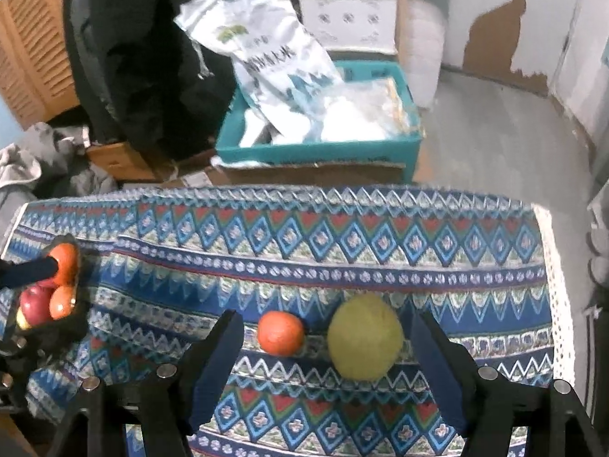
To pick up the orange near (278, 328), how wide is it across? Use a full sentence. Measured across, the orange near (278, 328) comes to 4.4 cm.
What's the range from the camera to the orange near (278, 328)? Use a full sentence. The orange near (278, 328) appears at a camera distance of 24.7 cm.
